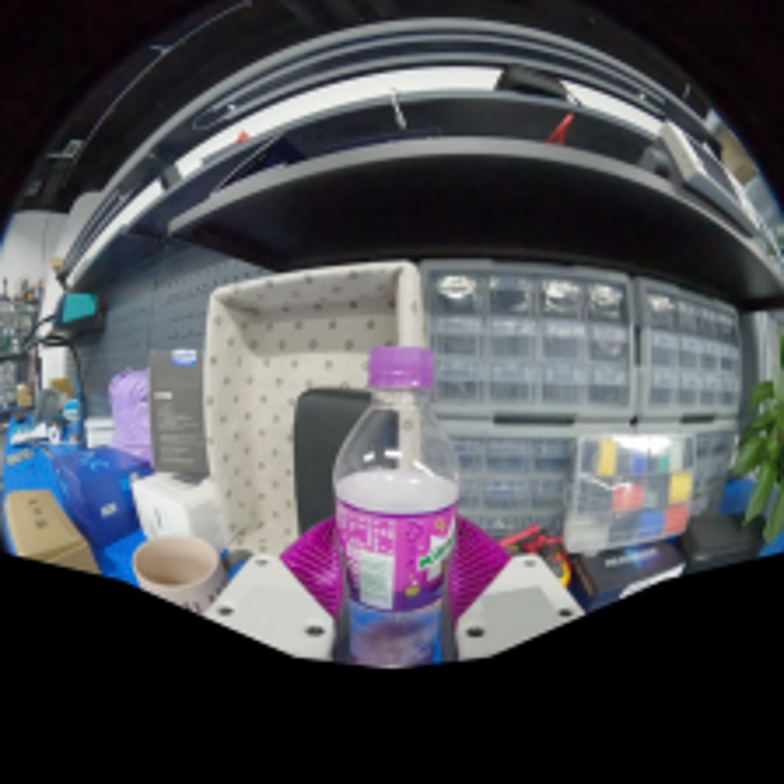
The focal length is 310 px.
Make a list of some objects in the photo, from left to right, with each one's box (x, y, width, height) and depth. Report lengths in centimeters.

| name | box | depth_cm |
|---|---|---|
| beige cup | [133, 536, 95, 76] | 21.7 |
| white box | [133, 472, 95, 81] | 28.4 |
| dark gray box | [150, 350, 60, 126] | 36.8 |
| polka dot fabric bin | [203, 262, 224, 291] | 37.5 |
| clear plastic organizer box | [420, 259, 214, 161] | 32.4 |
| clear plastic organizer box | [441, 420, 137, 119] | 33.2 |

